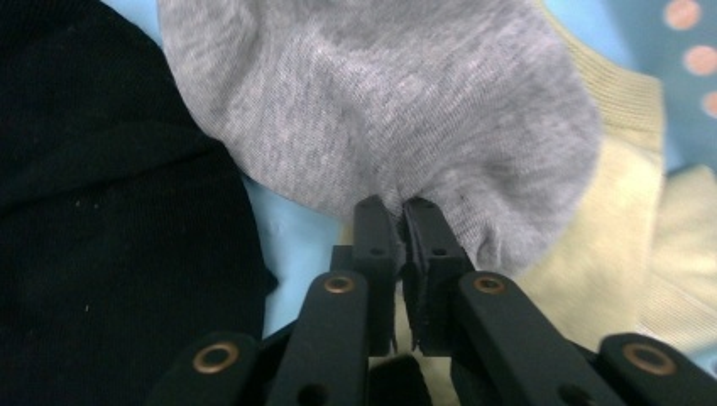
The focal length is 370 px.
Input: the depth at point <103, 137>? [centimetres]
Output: 9.6 centimetres.
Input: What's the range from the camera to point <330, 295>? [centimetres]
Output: 6.8 centimetres.
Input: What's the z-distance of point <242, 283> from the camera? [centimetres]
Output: 11.3 centimetres.
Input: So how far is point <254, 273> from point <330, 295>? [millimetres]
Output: 53 millimetres.
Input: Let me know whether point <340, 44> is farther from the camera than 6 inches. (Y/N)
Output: N.
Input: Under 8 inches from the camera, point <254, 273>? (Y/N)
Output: Y.
